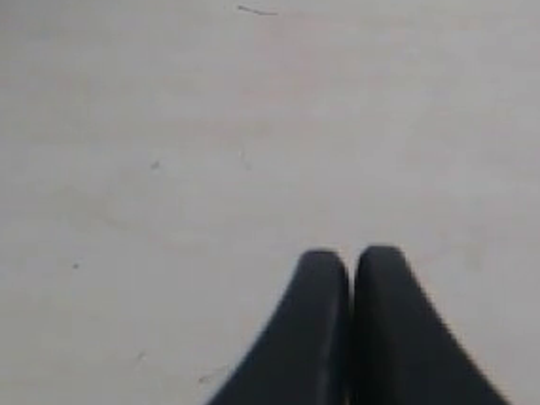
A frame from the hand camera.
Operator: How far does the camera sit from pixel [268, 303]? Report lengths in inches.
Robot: Looks like 13.4 in.
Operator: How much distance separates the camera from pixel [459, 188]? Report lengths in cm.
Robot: Depth: 37.1 cm.
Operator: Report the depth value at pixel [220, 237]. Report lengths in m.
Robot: Close to 0.367 m.
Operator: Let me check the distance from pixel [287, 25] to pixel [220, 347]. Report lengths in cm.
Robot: About 19.8 cm, straight-line.
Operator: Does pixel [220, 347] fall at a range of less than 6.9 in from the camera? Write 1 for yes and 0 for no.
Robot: 0
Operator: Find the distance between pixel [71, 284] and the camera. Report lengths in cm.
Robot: Roughly 35.8 cm from the viewpoint.
